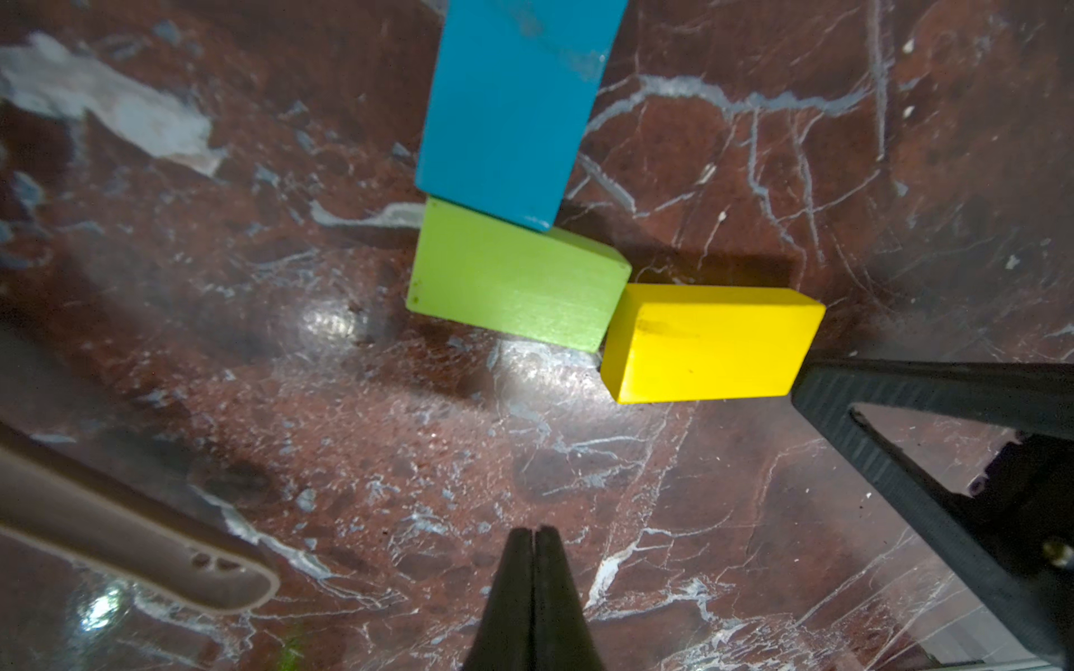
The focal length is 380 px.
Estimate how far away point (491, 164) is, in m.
0.074
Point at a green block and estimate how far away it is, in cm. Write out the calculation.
Pixel: (515, 284)
Opposite edges: (415, 252), (617, 303)
Span in pixels = √((617 - 415)² + (303 - 252)²) = 208 px
True span ≈ 4.9 cm
Depth = focal length · true span / span in pixels = 380 · 4.9 / 208 = 9.0 cm
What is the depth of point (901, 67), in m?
0.098
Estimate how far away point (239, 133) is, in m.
0.075
